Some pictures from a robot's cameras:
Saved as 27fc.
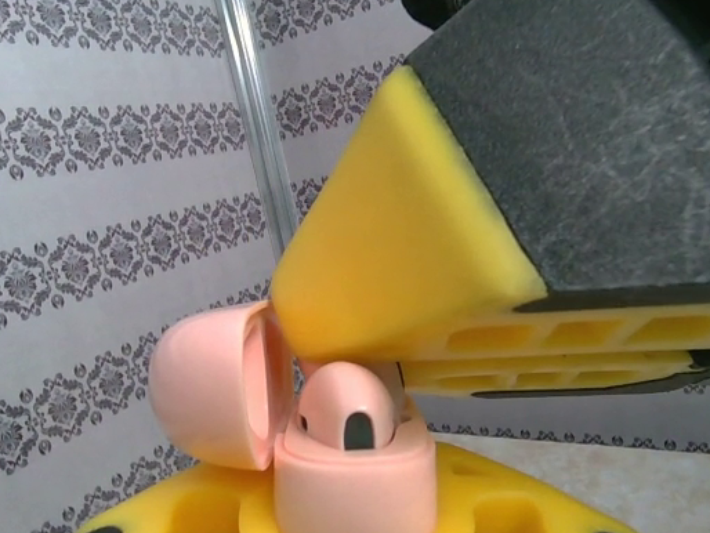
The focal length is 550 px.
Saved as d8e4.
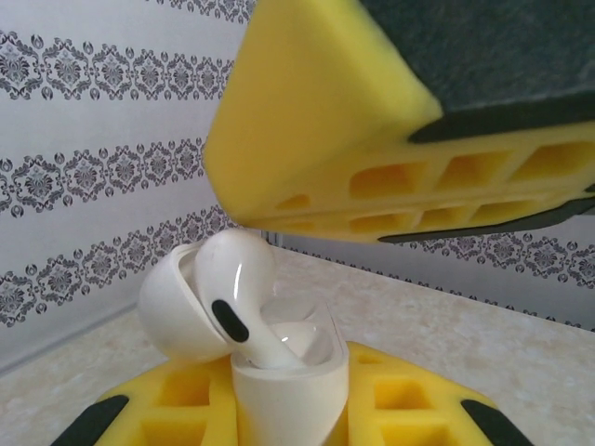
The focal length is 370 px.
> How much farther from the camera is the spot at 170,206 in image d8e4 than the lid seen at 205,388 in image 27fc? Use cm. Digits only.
55.5
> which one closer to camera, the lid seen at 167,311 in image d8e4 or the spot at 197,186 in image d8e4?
lid seen at 167,311 in image d8e4
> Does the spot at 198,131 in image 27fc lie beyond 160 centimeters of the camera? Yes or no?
No.
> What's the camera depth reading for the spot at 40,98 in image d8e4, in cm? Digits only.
43.1
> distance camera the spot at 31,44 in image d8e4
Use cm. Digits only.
41.3
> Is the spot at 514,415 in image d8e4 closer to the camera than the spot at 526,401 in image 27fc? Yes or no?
Yes.
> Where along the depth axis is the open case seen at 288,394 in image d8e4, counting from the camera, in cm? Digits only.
6.6
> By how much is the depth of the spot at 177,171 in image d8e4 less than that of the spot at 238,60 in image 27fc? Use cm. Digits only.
17.7
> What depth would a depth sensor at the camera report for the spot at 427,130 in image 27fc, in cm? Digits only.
6.3
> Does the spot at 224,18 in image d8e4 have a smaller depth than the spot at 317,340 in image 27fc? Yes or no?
No.
